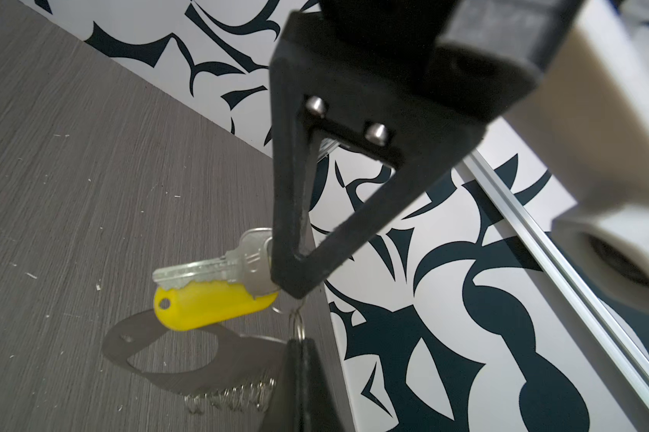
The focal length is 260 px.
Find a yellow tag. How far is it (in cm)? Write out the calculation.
Position in the image: (199, 304)
Endpoints: (212, 280), (219, 321)
Apparent size = sqrt((219 - 212)^2 + (321 - 280)^2) = 42 px
Physical size ≈ 1.6 cm
Distance from the camera = focal length * physical size / apparent size = 260 * 1.6 / 42 = 9.9 cm
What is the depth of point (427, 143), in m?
0.071
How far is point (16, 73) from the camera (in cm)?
35.0
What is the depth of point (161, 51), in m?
0.563
